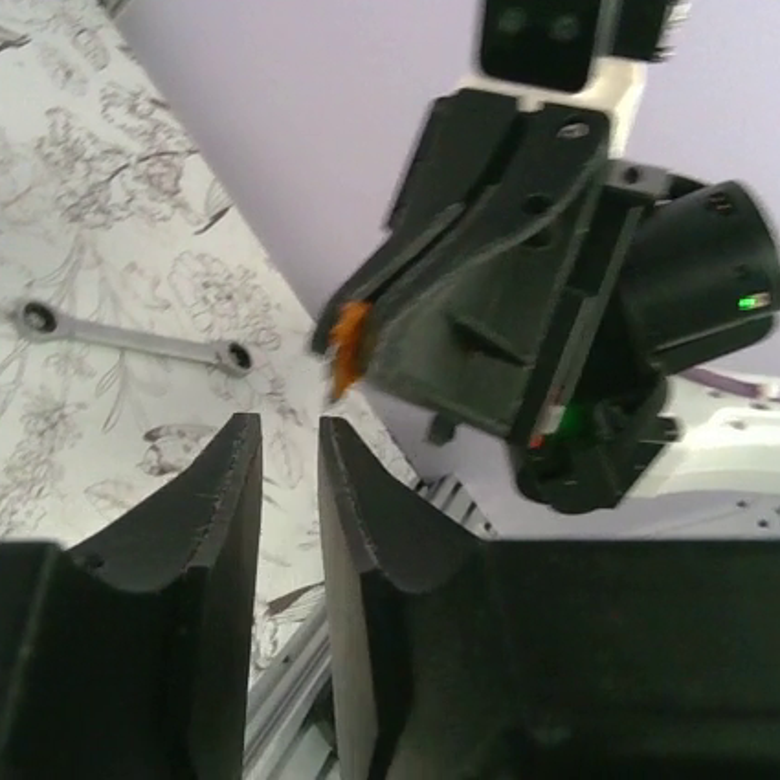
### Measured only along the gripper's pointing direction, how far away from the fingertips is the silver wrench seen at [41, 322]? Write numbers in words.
twenty-six centimetres

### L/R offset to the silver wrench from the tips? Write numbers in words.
left: eighteen centimetres

